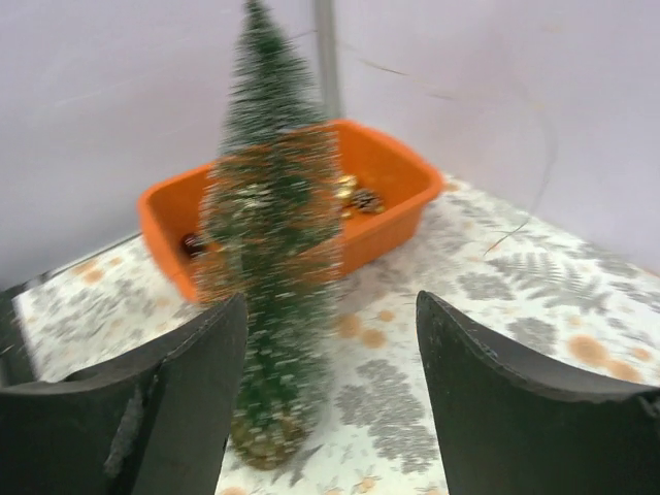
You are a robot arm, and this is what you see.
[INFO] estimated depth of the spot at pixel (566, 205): 59.7 cm.
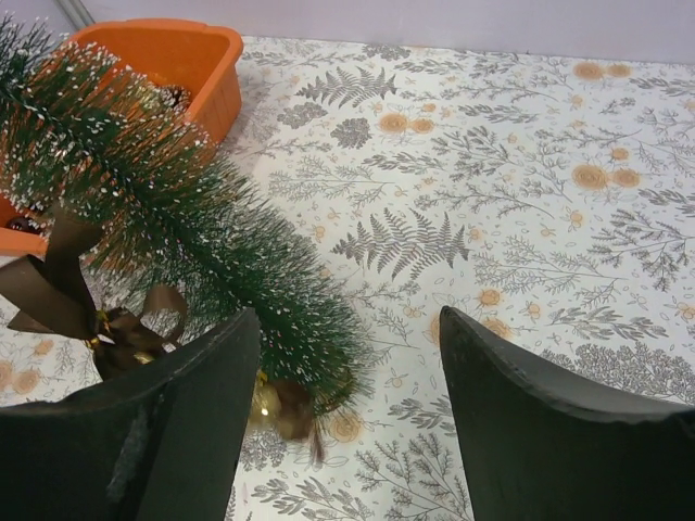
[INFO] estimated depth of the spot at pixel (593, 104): 57.0 cm.
